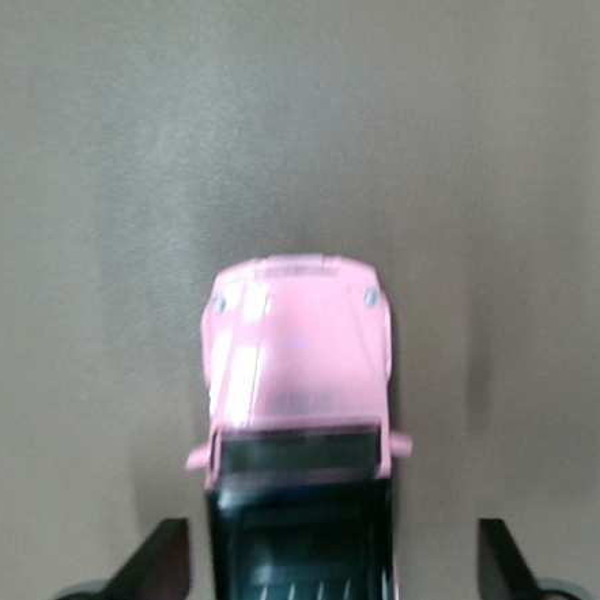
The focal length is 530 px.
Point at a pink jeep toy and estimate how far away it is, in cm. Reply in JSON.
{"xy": [295, 456], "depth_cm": 13.4}
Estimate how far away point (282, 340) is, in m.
0.142
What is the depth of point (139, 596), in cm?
12.0
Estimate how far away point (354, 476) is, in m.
0.133
